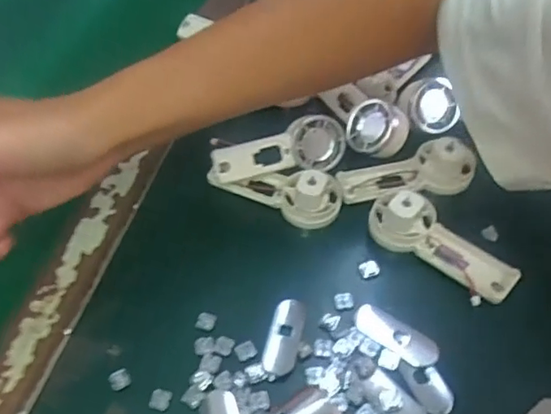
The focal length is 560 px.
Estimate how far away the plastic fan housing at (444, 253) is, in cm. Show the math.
Edge pixels: (373, 203), (519, 281)
True span ≈ 10.1 cm
Span in pixels = sqrt((519 - 373)^2 + (281 - 203)^2) = 166 px
Distance = focal length * true span / span in pixels = 560 * 10.1 / 166 = 34.1 cm
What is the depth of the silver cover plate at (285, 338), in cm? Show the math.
Edge pixels: (294, 299), (274, 377)
True span ≈ 4.7 cm
Span in pixels = sqrt((294 - 274)^2 + (377 - 299)^2) = 81 px
Distance = focal length * true span / span in pixels = 560 * 4.7 / 81 = 32.5 cm
